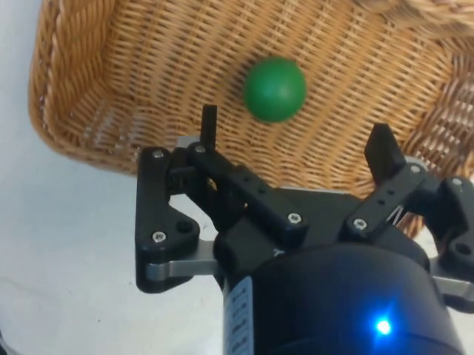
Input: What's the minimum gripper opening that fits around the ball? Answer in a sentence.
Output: To fit around the ball, the fingers should spread 4.3 cm.
